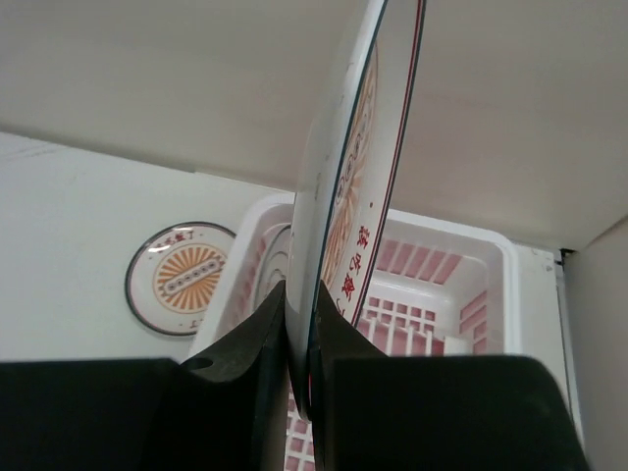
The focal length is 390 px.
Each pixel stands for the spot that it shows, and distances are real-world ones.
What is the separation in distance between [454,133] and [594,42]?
0.163m

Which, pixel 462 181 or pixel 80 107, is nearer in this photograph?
pixel 462 181

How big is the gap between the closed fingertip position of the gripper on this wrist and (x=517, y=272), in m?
0.362

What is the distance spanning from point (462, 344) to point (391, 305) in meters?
0.109

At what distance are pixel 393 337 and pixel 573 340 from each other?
29.2 centimetres

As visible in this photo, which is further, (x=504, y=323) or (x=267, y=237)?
(x=267, y=237)

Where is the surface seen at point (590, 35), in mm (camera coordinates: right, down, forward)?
(260, -192, 363)

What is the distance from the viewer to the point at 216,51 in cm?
46.5

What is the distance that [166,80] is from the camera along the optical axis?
0.521 meters

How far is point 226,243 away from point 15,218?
1.112ft

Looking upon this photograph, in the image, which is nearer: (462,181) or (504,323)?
(504,323)

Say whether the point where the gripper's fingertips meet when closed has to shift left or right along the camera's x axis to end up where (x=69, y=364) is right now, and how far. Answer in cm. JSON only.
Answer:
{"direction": "left", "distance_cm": 1.7}

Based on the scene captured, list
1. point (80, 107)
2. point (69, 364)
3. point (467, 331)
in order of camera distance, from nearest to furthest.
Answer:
point (69, 364), point (467, 331), point (80, 107)

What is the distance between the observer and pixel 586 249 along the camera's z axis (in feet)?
2.027

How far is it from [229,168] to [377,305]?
0.333 metres

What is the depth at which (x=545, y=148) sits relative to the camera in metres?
0.480

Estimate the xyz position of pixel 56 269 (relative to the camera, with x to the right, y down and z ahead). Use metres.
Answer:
(-0.378, 0.045, 0.559)

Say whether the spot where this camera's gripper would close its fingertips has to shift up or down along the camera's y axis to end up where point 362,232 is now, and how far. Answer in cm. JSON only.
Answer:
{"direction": "up", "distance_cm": 2.2}

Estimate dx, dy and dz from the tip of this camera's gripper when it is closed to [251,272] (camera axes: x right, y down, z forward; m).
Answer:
(-0.068, 0.020, 0.295)

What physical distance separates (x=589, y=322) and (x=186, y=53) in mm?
676

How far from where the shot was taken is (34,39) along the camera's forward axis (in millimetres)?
512

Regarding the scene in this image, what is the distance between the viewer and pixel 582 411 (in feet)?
1.745

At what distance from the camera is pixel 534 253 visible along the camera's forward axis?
62.4 centimetres

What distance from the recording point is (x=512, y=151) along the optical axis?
49.5 cm

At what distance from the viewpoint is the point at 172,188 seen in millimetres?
646

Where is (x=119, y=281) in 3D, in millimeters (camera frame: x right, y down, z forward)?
(-284, 62, 556)

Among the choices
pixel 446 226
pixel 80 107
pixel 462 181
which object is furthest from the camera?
pixel 80 107
